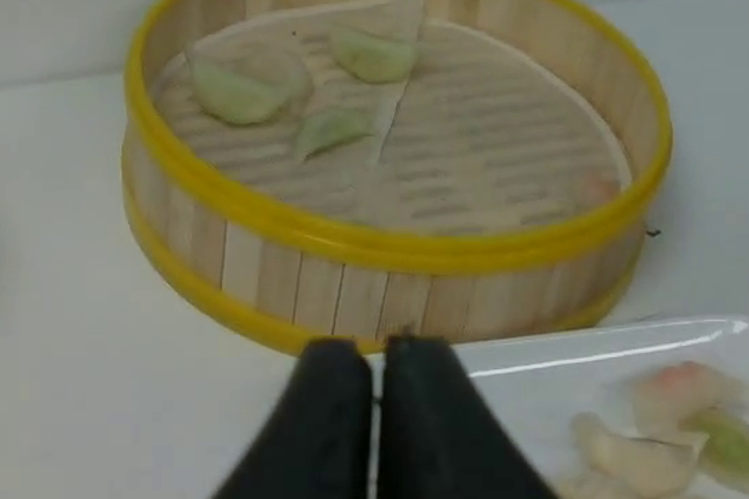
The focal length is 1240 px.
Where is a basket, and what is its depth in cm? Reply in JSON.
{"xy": [291, 273], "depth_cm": 49.9}
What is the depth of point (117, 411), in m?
0.488
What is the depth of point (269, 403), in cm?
50.2
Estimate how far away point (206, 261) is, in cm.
52.3
